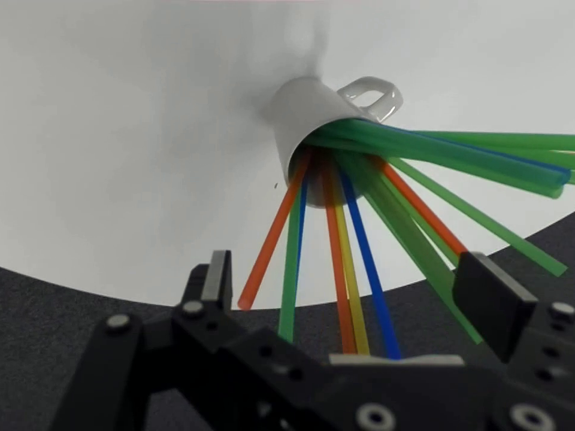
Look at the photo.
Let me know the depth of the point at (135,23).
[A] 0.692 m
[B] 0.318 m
[B]
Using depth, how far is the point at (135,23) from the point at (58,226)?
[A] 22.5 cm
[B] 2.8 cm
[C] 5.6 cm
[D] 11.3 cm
[A]
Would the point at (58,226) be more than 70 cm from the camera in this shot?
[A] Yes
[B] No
[B]
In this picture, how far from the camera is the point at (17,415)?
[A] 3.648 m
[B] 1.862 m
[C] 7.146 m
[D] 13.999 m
[B]
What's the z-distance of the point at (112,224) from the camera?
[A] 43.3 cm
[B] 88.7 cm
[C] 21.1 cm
[A]
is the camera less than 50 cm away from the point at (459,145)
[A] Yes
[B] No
[A]
